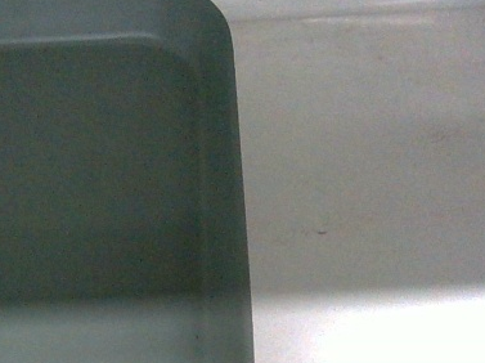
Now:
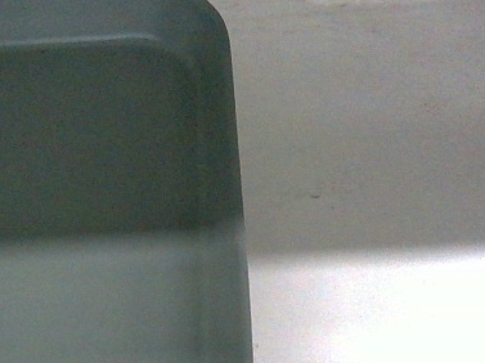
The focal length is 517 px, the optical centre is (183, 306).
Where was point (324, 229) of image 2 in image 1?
[332, 267]
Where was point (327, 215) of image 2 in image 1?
[334, 251]
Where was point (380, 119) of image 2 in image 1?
[387, 149]
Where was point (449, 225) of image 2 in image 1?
[459, 264]
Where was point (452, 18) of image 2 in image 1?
[459, 44]
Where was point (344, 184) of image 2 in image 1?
[351, 219]
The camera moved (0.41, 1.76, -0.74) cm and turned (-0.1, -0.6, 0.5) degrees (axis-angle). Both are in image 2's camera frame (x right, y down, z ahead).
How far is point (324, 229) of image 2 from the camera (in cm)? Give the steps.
Same point in image 1: (332, 267)
Lens distortion: small
With the camera's turn undone = (332, 267) rotated by (0.1, 0.6, -0.5) degrees = (338, 265)
Disparity in y = 265 − 229 = 36 px
Pixels from centre = 265 − 306 = -41 px
Depth = (focal length × move down − pixels from centre × move ahead) ÷ disparity = (517 × 1.76 − (-41) × (-0.74)) ÷ 36 = (909.92 − 30.34) ÷ 36 = 879.58 ÷ 36 = 24.4 cm
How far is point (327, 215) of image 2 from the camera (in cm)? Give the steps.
Same point in image 1: (334, 251)
Lens distortion: small
With the camera's turn undone = (334, 251) rotated by (0.1, 0.6, -0.5) degrees = (339, 249)
Disparity in y = 249 − 215 = 34 px
Pixels from centre = 249 − 306 = -57 px
Depth = (focal length × move down − pixels from centre × move ahead) ÷ disparity = (517 × 1.76 − (-57) × (-0.74)) ÷ 34 = (909.92 − 42.18) ÷ 34 = 867.74 ÷ 34 = 25.5 cm
